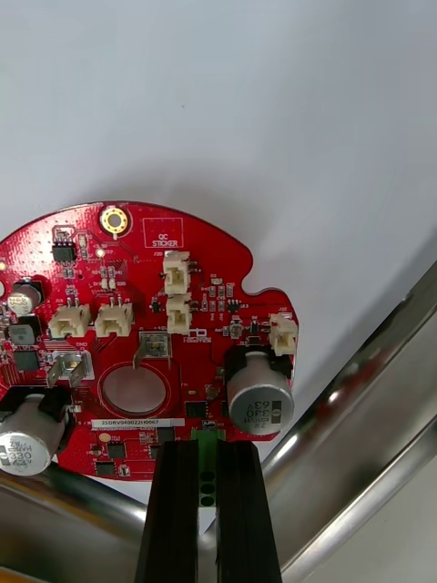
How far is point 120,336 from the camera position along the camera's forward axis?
0.105 metres

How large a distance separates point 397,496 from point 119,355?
5.76 inches

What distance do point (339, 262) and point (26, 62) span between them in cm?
10.7

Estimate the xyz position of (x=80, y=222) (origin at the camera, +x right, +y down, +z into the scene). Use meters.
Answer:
(-0.033, -0.015, 0.091)

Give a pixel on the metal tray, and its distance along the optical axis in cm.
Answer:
[363, 428], 11.9 cm

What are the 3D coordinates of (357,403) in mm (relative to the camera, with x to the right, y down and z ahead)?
(52, 42, 124)

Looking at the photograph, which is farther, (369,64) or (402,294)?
(402,294)

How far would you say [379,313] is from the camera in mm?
126

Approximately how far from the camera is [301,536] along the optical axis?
0.396 feet

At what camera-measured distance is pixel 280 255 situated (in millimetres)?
115

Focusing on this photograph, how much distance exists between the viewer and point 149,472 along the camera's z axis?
0.125 m

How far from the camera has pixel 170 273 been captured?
94 mm

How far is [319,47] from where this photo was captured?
97 millimetres

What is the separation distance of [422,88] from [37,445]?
0.148 meters

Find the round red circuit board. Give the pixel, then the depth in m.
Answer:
(137, 336), 0.106 m

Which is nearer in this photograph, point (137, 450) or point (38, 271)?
point (38, 271)

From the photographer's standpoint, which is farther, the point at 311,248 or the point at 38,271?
the point at 311,248

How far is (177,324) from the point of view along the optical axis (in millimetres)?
100
